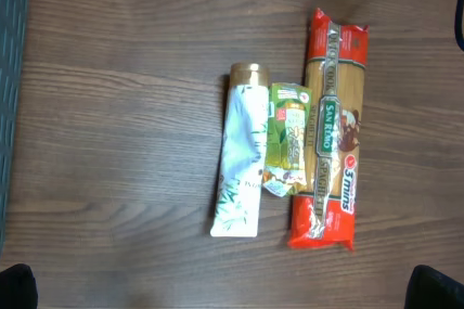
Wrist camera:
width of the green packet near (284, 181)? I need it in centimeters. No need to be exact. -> 4 centimeters, roughly.
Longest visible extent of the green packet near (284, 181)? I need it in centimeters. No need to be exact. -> It's 14 centimeters long.
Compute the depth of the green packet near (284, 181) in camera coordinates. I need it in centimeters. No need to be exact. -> 43 centimeters or so.
